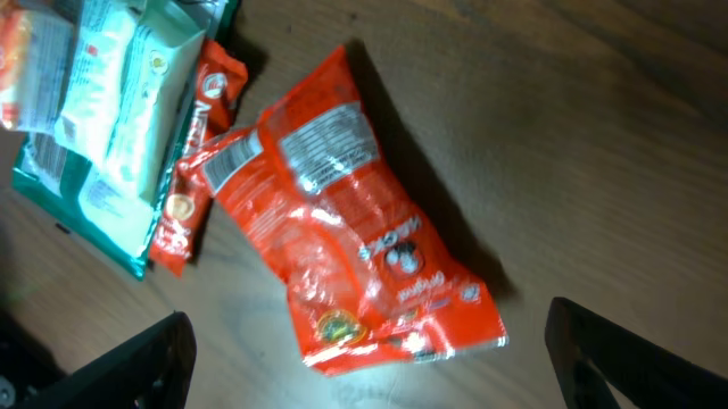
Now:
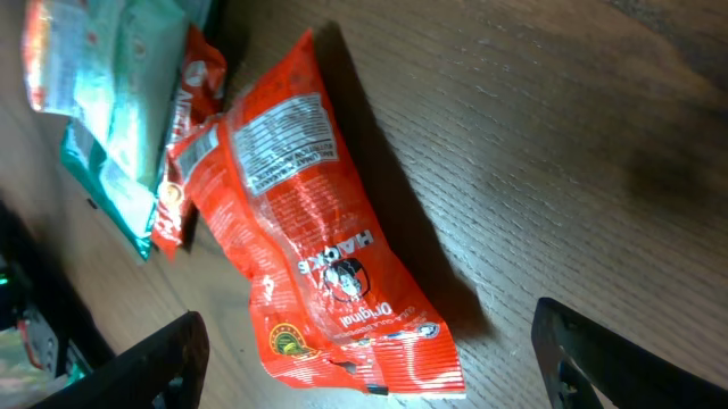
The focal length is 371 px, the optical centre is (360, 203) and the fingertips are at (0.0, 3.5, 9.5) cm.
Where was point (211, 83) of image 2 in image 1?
[229, 95]
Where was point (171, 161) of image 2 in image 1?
[180, 174]
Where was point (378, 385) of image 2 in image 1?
[426, 349]
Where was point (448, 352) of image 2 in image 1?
[488, 308]
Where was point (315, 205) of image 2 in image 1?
[372, 197]
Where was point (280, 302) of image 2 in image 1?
[328, 292]
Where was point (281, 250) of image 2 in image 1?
[337, 242]
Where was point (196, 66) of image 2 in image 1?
[215, 78]
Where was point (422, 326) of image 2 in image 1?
[466, 288]
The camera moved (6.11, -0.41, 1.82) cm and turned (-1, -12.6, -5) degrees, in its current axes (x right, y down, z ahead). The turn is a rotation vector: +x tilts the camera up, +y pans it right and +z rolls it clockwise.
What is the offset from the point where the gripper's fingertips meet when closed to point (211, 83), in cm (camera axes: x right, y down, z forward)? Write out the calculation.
In image 1: (229, 95)
Lens distortion: small
Without the rotation = (229, 95) rotated by (1, 12.6, 5) degrees = (324, 86)
Parallax in x = 324 - 211 = 113 px
Pixels from centre = 324 - 360 = -36 px
Depth = (focal length × move right - pixels from centre × move ahead) / parallax = (371 × 6.11 - (-36) × 1.82) / 113 = (2266.81 - (-65.52)) / 113 = 2332.33 / 113 = 20.6 cm
Right of the camera = (x - centre x) × depth / focal length = (211 - 360) × 20.6 / 371 = -8.3 cm
Down from the camera = (y - centre y) × depth / focal length = (83 - 203) × 20.6 / 371 = -6.7 cm
Offset = (right, down, depth) - fingertips = (-8.3, -6.7, 20.6) - (0.0, 3.5, 9.5) = (-8.3, -10.2, 11.1) cm
Between the fingers? no
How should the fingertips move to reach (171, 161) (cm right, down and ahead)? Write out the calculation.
In image 1: (180, 174)
Lens distortion: small
Without the rotation = (180, 174) rotated by (1, 12.6, 5) degrees = (275, 159)
Parallax in x = 275 - 171 = 104 px
Pixels from centre = 275 - 360 = -85 px
Depth = (focal length × move right - pixels from centre × move ahead) / parallax = (371 × 6.11 - (-85) × 1.82) / 104 = (2266.81 - (-154.7)) / 104 = 2421.51 / 104 = 23.3 cm
Right of the camera = (x - centre x) × depth / focal length = (171 - 360) × 23.3 / 371 = -11.9 cm
Down from the camera = (y - centre y) × depth / focal length = (161 - 203) × 23.3 / 371 = -2.6 cm
Offset = (right, down, depth) - fingertips = (-11.9, -2.6, 23.3) - (0.0, 3.5, 9.5) = (-11.9, -6.1, 13.8) cm
Between the fingers? no
